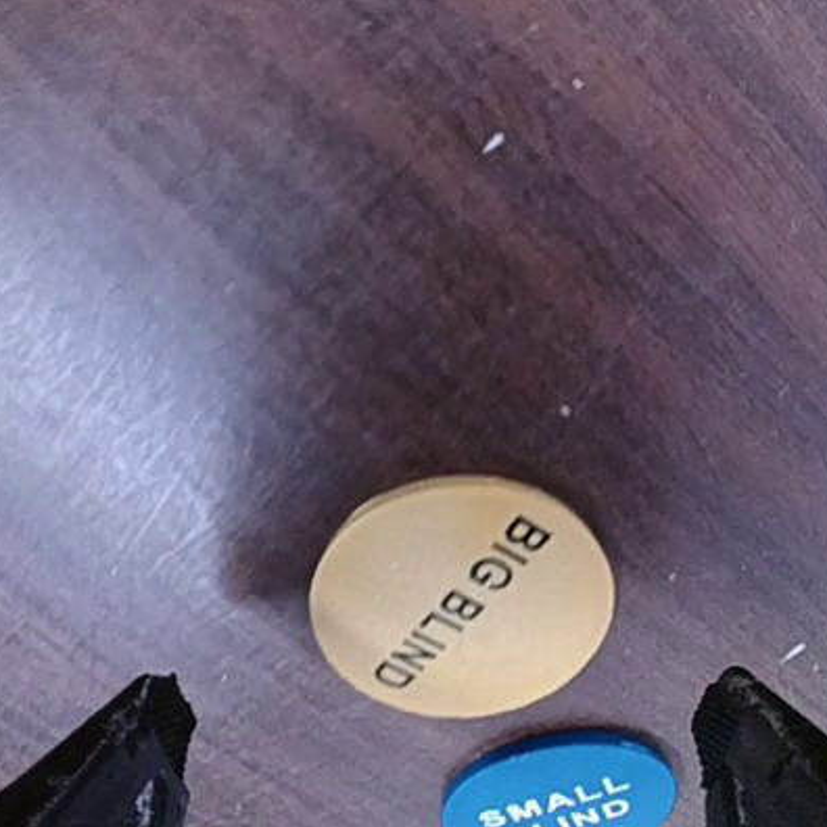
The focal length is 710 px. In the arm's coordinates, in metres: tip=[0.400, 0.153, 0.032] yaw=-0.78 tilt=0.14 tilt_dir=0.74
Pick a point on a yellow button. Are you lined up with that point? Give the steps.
Yellow button: pixel (460, 594)
Spot straight below the gripper: (442, 654)
Error right in the picture: about 0.003 m
Error up in the picture: about 0.013 m
Picture right, in the arm's axes = (cos(yaw), sin(yaw)) = (cos(-0.78), sin(-0.78)) = (0.711, -0.703)
Picture up, in the arm's axes = (-sin(yaw), cos(yaw)) = (0.703, 0.711)
Move = error right * picture right + error up * picture up = 0.003 * (0.711, -0.703) + 0.013 * (0.703, 0.711) = (0.011, 0.007) m
Target = tip + move = (0.400, 0.153) + (0.011, 0.007) = (0.411, 0.160) m
Distance to move = sqrt(0.011^2 + 0.007^2) = 0.013 m
Lined up (within 0.02 m)? 0.013 < 0.02, so yes
